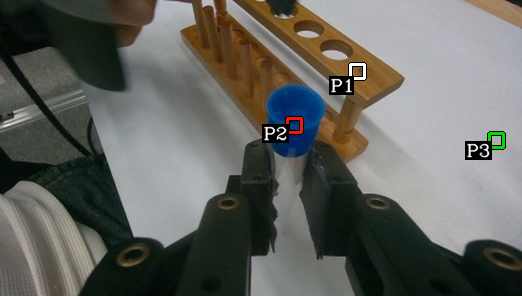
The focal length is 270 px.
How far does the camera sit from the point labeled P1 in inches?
6.8 inches.

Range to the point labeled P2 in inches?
2.5 inches.

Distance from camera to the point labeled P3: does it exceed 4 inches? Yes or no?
Yes.

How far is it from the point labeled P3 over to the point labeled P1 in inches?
6.9 inches.

